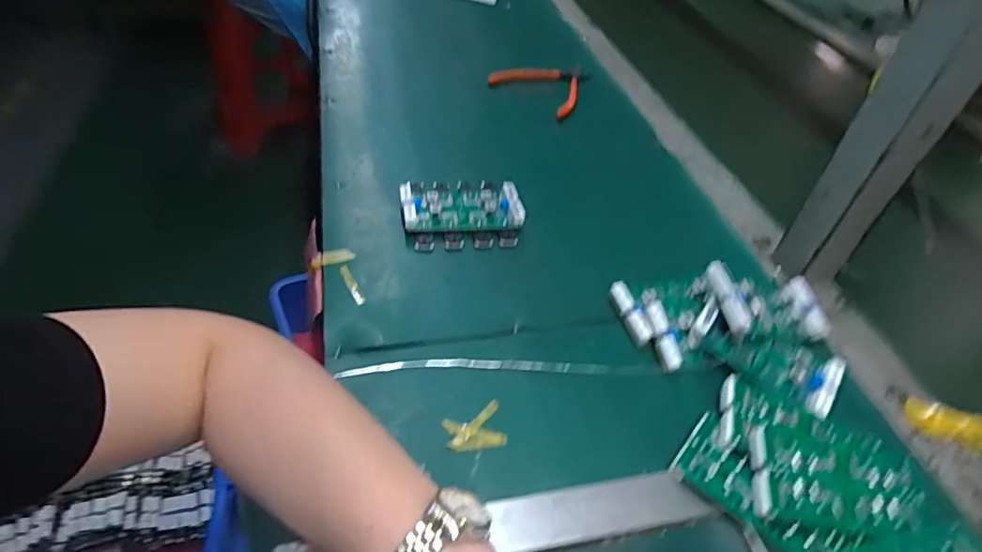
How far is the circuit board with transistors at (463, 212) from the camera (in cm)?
50.7
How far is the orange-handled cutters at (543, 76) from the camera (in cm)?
72.3
